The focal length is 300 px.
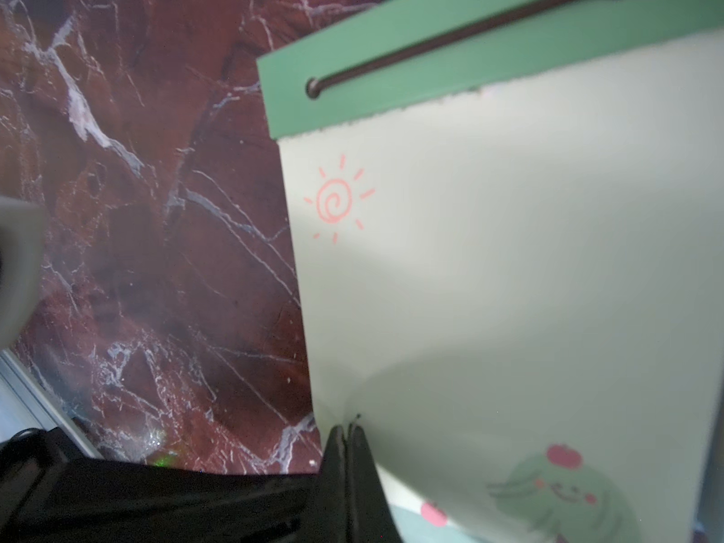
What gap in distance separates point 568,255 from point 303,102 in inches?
2.97

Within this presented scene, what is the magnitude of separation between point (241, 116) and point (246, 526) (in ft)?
0.390

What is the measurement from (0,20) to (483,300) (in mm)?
293

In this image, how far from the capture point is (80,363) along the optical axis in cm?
22.1

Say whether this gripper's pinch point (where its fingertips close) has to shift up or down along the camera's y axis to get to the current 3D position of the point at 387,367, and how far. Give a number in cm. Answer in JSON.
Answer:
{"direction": "up", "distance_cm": 2.3}

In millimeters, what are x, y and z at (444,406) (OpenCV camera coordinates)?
(22, 35, 86)

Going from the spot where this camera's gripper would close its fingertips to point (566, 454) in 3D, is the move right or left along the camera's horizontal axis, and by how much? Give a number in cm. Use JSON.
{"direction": "right", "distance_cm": 5.3}

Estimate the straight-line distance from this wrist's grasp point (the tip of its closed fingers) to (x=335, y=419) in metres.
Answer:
0.013

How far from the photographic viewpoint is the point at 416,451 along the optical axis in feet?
0.306

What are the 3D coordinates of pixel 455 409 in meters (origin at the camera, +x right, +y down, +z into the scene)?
(0.025, 0.035, 0.085)

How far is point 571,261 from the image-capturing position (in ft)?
0.216

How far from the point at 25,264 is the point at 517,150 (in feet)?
0.387

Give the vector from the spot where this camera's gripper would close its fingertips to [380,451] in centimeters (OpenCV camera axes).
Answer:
(1.1, 0.5, 0.4)

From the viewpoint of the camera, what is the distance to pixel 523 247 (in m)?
0.069

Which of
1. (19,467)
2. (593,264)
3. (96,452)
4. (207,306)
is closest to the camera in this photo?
(593,264)

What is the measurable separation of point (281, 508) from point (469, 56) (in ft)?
0.378

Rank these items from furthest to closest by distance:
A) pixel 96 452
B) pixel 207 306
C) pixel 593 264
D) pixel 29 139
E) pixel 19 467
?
pixel 96 452 → pixel 29 139 → pixel 207 306 → pixel 19 467 → pixel 593 264

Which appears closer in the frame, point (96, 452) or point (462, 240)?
point (462, 240)

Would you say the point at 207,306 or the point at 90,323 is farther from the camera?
the point at 90,323

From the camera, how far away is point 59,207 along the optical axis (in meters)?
0.181

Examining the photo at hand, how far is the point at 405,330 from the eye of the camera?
3.41 inches

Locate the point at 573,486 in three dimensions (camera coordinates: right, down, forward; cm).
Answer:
(5.0, 4.7, 7.6)

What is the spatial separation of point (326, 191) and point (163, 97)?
9.1 centimetres

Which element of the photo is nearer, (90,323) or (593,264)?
(593,264)

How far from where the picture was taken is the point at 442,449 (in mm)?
89

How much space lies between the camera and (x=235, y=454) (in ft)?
0.516

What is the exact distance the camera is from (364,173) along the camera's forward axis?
0.082m
